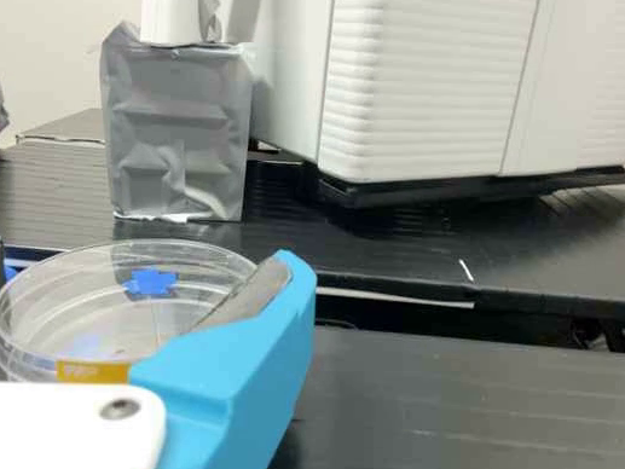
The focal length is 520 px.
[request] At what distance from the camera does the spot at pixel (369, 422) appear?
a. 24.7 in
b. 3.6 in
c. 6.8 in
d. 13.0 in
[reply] c.
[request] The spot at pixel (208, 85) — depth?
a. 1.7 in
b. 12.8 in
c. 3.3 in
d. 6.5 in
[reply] b.
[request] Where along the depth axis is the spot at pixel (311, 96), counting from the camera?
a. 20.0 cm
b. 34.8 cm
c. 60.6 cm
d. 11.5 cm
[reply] b.
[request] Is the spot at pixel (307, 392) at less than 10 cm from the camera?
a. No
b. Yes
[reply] a.
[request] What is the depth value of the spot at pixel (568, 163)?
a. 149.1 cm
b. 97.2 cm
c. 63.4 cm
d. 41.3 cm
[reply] d.
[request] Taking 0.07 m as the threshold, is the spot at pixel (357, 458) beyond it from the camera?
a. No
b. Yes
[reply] b.
